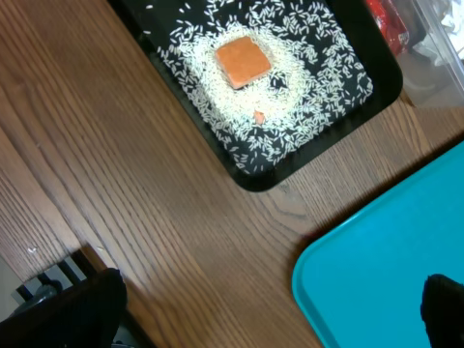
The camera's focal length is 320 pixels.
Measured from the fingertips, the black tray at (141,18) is 0.285 metres away.
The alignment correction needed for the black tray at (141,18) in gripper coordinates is 0.121 metres to the left and 0.075 metres up.
